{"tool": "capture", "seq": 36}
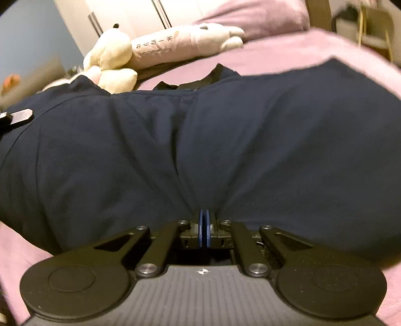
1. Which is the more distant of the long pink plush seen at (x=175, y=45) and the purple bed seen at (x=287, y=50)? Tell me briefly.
The long pink plush is more distant.
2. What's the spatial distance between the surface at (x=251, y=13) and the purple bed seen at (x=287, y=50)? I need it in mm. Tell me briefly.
Approximately 330 millimeters.
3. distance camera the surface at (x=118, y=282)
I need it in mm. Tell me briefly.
Its depth is about 46 millimeters.
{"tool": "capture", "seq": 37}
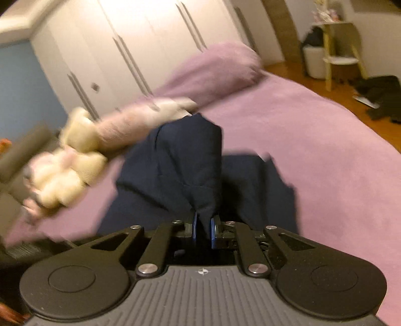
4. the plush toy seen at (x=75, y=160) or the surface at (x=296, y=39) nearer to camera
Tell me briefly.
The plush toy seen at (x=75, y=160) is nearer the lens.
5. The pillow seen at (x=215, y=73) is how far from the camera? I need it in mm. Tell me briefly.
About 712 millimeters.
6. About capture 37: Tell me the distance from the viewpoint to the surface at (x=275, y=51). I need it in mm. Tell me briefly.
Around 2955 millimeters.
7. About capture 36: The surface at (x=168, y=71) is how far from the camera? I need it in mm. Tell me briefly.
Close to 667 millimeters.
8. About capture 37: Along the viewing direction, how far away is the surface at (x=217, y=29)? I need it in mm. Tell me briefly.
Close to 1606 millimeters.
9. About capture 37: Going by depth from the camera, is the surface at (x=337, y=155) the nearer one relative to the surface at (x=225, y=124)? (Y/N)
Y
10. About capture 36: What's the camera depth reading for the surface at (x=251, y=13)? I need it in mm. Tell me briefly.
Roughly 554 millimeters.
